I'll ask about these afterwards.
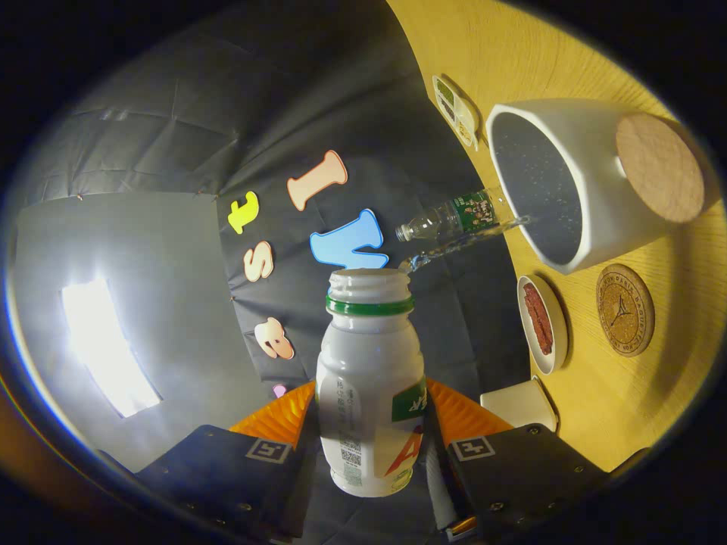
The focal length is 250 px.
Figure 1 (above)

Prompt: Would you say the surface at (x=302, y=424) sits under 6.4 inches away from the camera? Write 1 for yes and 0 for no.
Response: 1

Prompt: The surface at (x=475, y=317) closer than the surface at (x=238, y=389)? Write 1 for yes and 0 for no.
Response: 1

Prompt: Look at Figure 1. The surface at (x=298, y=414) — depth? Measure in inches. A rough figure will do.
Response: The camera is 4 inches from the surface at (x=298, y=414).

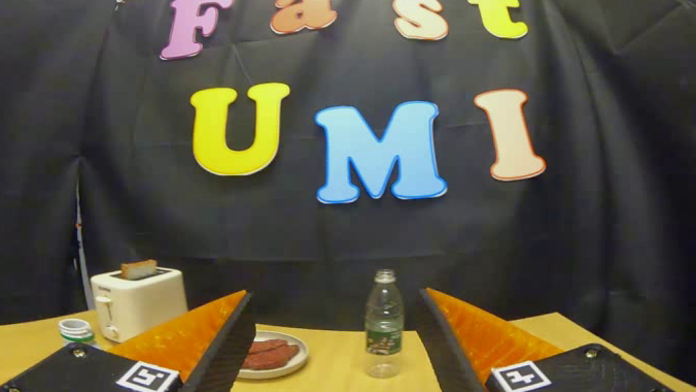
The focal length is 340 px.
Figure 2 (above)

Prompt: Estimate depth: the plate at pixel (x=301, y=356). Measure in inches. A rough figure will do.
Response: 21 inches or so.

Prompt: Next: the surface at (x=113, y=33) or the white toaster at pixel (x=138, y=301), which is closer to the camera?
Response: It's the white toaster at pixel (x=138, y=301).

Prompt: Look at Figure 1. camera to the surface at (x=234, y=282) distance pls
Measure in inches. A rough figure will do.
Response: The surface at (x=234, y=282) sits about 49 inches away.

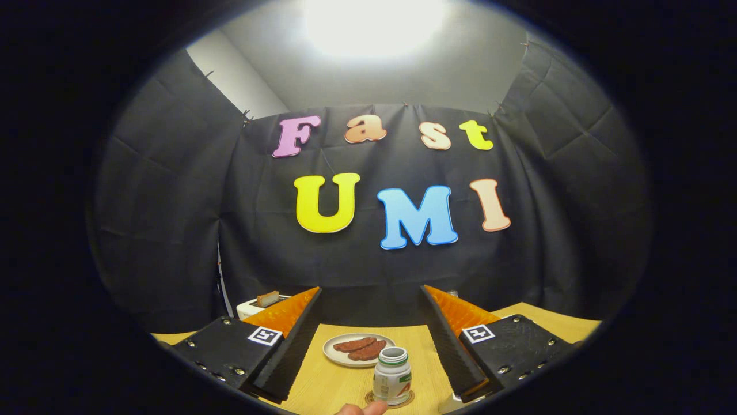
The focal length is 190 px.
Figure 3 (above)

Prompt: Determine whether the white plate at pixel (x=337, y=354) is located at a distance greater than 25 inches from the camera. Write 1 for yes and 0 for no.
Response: 0

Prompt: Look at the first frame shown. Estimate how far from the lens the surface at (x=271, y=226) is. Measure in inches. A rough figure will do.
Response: 41 inches.

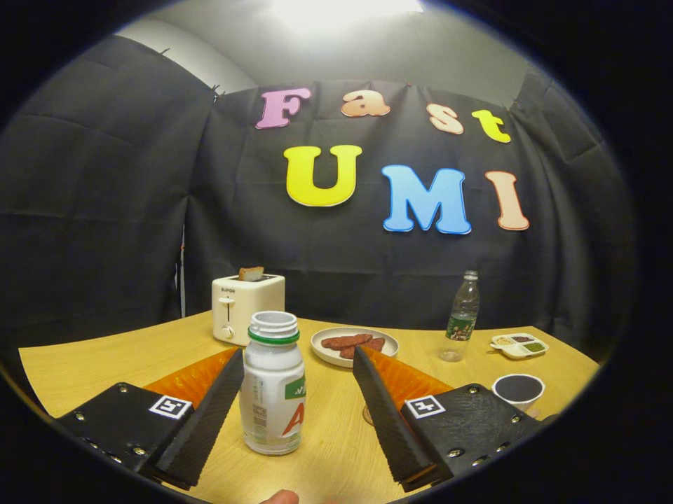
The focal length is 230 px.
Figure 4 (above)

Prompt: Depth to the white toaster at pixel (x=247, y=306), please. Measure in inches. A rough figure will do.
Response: Looks like 16 inches.

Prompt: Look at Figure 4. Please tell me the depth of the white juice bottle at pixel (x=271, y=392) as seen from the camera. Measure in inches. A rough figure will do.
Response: Around 5 inches.

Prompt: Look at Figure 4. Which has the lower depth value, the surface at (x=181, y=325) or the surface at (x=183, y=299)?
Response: The surface at (x=181, y=325).

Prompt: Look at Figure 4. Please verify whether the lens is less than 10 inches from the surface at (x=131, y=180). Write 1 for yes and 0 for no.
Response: 0

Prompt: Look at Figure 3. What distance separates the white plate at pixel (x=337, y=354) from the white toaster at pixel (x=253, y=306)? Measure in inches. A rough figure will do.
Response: Just about 10 inches.

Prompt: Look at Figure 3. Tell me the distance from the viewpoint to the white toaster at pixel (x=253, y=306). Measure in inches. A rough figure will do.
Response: 14 inches, roughly.

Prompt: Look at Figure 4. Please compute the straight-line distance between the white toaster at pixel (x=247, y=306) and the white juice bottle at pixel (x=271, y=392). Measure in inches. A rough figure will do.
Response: 12 inches or so.

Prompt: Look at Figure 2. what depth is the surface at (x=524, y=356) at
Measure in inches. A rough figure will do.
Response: The surface at (x=524, y=356) sits about 3 inches away.

